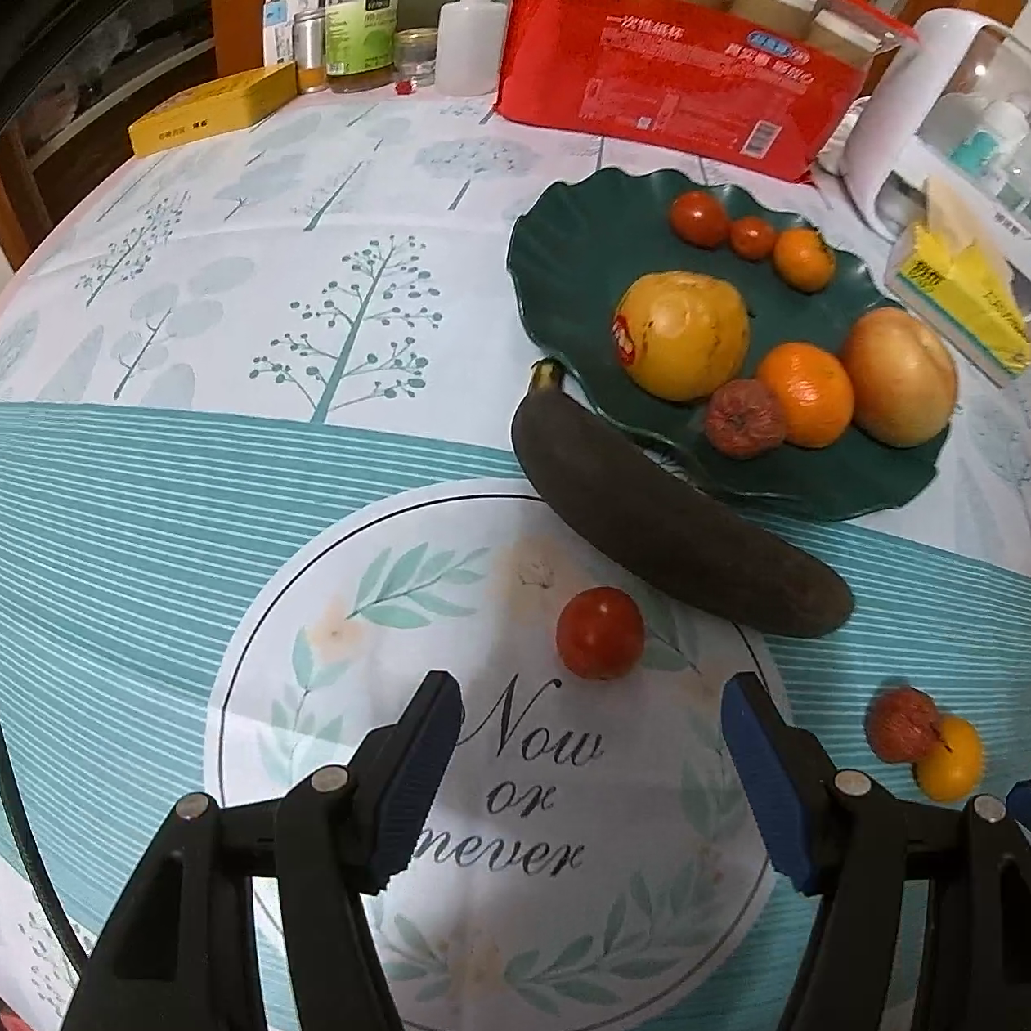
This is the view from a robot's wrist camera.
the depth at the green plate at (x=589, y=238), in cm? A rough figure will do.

22 cm

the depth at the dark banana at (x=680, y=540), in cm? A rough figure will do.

15 cm

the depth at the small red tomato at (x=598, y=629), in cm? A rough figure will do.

14 cm

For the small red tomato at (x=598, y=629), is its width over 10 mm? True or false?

true

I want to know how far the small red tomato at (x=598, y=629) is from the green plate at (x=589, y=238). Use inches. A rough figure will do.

8 in

